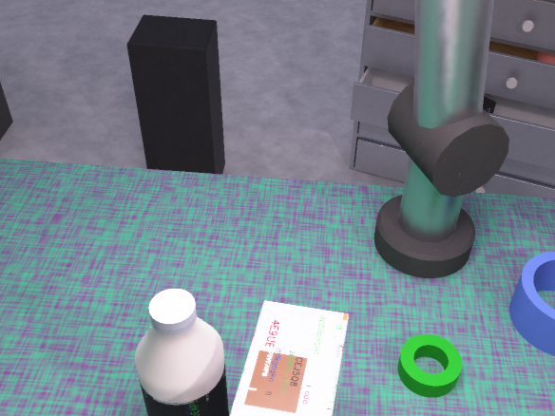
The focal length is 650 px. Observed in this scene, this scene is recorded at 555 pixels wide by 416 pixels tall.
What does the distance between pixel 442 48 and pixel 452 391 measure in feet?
1.002

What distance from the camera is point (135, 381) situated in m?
0.590

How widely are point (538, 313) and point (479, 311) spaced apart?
0.069m

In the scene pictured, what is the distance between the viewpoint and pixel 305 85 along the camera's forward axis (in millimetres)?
2433

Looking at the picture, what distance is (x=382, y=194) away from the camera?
0.786 meters

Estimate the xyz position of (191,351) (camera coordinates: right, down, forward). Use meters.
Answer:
(-0.058, 0.098, 0.444)

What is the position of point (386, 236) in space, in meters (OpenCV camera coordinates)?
(0.116, 0.030, 0.683)

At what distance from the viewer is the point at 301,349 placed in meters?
0.429

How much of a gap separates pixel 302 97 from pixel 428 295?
1.781m

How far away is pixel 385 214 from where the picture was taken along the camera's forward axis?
0.707m

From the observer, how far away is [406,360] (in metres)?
0.582

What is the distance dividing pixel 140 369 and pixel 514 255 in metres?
0.444

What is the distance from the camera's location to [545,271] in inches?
25.49

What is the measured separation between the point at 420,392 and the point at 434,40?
1.012 ft

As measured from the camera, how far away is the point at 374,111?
5.690ft

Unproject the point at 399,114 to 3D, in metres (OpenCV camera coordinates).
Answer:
(0.118, -0.091, 0.620)

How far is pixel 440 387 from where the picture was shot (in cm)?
56.5
